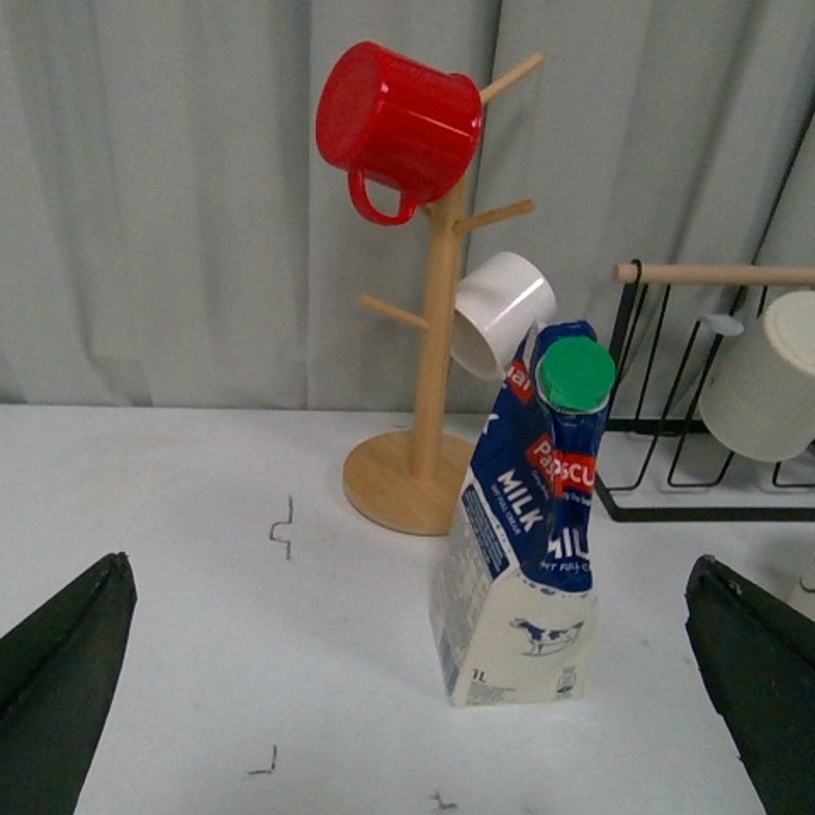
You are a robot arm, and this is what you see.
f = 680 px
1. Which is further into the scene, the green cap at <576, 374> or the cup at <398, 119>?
cup
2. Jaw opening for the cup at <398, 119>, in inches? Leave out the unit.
3.6
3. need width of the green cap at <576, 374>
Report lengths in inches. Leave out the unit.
1.2
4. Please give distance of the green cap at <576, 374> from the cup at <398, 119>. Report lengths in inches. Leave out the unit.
6.8
